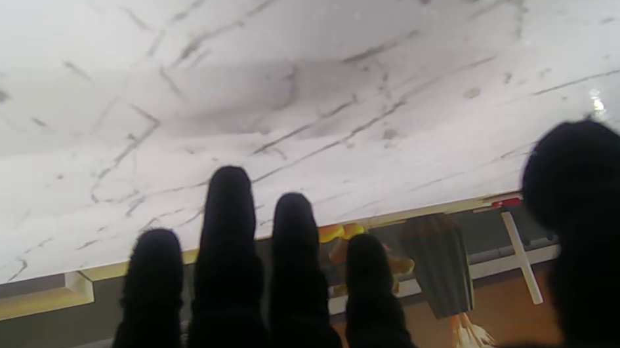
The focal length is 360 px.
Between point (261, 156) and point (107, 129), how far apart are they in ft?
0.225

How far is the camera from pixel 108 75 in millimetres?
106

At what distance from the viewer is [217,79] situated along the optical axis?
117mm

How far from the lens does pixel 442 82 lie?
145mm

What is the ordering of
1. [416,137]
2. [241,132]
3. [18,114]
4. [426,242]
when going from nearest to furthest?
[18,114], [241,132], [416,137], [426,242]

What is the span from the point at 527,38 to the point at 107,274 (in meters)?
0.585

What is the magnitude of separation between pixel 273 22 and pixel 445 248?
64.0 cm

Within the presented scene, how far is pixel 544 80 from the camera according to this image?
15.9 cm

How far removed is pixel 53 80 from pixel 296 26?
2.77 inches

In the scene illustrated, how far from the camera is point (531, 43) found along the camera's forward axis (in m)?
0.131

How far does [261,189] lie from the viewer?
0.223 meters

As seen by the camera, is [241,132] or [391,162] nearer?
[241,132]

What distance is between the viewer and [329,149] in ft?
0.609

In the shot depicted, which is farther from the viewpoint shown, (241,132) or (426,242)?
(426,242)

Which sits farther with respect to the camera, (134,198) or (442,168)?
(442,168)

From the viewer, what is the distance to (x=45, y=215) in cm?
19.5

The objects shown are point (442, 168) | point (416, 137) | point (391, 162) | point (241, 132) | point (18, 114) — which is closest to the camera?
point (18, 114)

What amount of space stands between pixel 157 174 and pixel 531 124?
20.7 centimetres

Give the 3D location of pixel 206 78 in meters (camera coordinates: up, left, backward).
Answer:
(0.030, 0.033, -0.115)

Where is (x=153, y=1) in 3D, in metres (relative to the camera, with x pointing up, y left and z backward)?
(0.040, 0.036, -0.087)

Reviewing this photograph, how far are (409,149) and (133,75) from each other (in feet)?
0.490

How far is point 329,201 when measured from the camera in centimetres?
28.0

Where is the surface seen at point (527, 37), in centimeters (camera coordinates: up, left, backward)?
(4.8, -7.7, -12.8)
